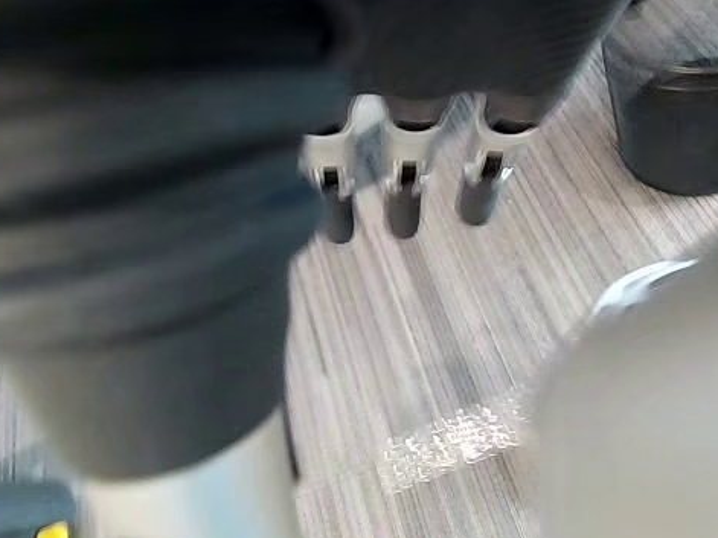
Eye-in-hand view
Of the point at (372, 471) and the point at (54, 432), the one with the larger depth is the point at (372, 471).
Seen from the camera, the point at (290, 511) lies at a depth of 8.3 cm.
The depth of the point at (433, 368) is 63.8 cm.
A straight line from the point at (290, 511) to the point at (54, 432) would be 4.0 cm long.
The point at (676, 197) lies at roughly 53.8 cm from the camera.
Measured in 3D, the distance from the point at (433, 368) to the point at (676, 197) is 37.3 cm.
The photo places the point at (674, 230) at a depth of 52.8 cm.
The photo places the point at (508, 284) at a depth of 61.5 cm.
